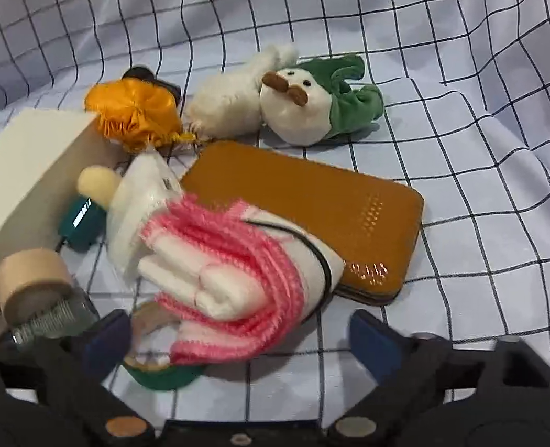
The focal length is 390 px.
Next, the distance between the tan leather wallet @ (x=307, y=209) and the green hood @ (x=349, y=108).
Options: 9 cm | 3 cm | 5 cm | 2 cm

9 cm

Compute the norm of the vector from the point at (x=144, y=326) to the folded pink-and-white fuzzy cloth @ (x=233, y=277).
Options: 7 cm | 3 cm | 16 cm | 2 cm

7 cm

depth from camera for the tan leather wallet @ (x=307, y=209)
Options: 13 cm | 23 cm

23 cm

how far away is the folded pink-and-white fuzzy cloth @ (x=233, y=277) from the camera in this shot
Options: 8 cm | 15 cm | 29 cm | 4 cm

15 cm

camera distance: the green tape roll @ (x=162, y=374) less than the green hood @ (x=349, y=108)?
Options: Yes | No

Yes

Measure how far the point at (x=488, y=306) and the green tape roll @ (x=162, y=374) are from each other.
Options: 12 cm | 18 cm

18 cm

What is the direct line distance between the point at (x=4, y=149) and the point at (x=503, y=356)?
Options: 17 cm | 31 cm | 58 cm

31 cm

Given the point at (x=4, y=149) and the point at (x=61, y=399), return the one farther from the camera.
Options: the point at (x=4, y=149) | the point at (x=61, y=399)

the point at (x=4, y=149)

